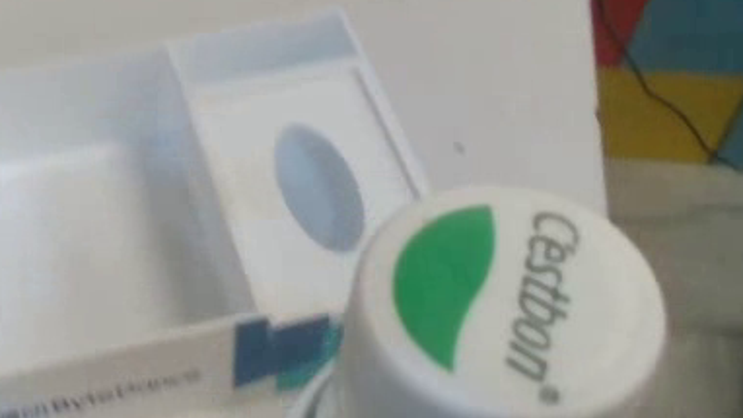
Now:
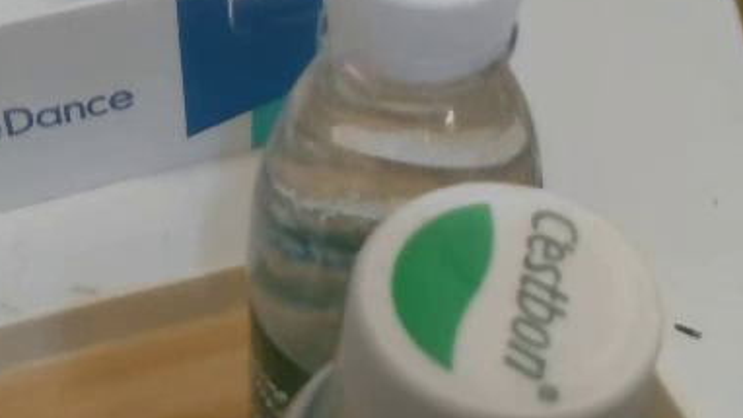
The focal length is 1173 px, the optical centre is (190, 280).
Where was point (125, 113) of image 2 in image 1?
[194, 383]
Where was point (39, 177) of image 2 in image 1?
[133, 416]
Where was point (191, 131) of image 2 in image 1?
[236, 386]
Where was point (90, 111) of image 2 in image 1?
[172, 382]
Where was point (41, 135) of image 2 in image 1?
[140, 396]
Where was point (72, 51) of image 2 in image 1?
[166, 356]
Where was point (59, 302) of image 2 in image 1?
out of view
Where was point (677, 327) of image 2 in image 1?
out of view
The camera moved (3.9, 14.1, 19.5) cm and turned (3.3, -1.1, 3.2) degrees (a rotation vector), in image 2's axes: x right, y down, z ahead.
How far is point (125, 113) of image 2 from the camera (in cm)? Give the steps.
In image 1: (194, 383)
Lens distortion: small
Without the rotation = (194, 383) rotated by (-3.3, 1.1, -3.2) degrees = (224, 450)
Parallax in y = 450 - 113 = 337 px
Pixels from centre = 450 - 280 = 170 px
Depth = (focal length * move down - pixels from centre * move ahead) / parallax = (1173 * 14.1 - 170 * 19.5) / 337 = (16539.3 - 3315) / 337 = 13224.3 / 337 = 39.2 cm
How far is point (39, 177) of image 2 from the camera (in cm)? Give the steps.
In image 1: (133, 416)
Lens distortion: small
Without the rotation = (133, 416) rotated by (-3.3, 1.1, -3.2) degrees = (165, 487)
Parallax in y = 487 - 177 = 310 px
Pixels from centre = 487 - 280 = 207 px
Depth = (focal length * move down - pixels from centre * move ahead) / parallax = (1173 * 14.1 - 207 * 19.5) / 310 = (16539.3 - 4036.5) / 310 = 12502.8 / 310 = 40.3 cm
